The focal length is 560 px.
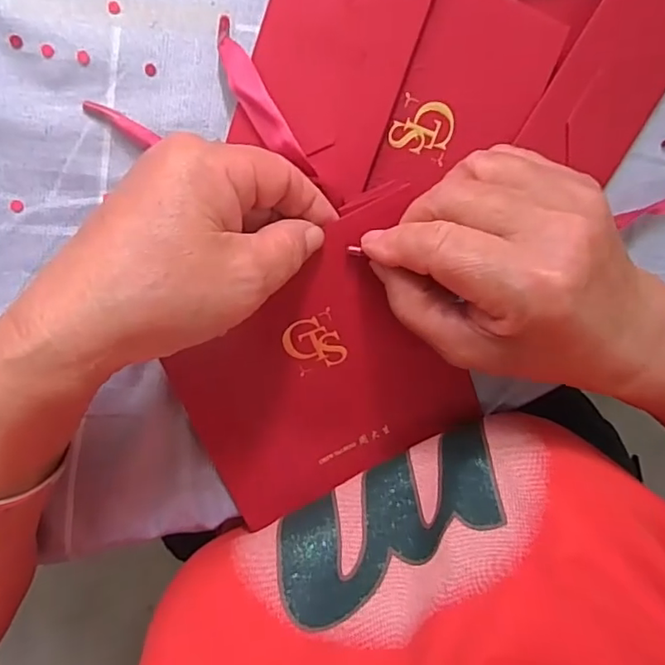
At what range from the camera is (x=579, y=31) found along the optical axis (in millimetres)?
275

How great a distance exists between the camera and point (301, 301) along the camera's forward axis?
25.5cm

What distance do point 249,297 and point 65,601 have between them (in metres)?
0.319

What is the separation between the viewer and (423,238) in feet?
0.687

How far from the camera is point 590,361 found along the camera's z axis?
0.223 m

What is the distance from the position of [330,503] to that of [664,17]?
12.09 inches

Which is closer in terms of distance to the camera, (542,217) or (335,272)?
(542,217)

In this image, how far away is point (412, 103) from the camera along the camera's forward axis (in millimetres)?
269

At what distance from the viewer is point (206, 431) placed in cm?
27.6

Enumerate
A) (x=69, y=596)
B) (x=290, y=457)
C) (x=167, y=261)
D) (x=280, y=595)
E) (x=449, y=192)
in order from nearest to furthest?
(x=167, y=261)
(x=449, y=192)
(x=280, y=595)
(x=290, y=457)
(x=69, y=596)

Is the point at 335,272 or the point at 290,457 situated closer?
the point at 335,272

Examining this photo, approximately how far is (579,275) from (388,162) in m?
0.119

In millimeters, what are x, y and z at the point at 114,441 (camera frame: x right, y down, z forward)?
(-106, 53, 270)

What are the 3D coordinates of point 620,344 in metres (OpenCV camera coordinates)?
(0.115, 0.005, 0.226)

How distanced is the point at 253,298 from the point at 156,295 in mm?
34

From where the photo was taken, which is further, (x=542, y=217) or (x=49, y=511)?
(x=49, y=511)

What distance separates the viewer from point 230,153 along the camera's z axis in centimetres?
19.5

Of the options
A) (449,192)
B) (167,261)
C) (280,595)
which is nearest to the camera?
(167,261)

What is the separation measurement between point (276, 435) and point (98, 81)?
0.188 metres

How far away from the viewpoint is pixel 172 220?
17.9cm

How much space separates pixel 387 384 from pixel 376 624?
10.9cm

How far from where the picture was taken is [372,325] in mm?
268

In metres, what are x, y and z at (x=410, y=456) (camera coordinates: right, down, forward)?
(0.039, 0.063, 0.285)
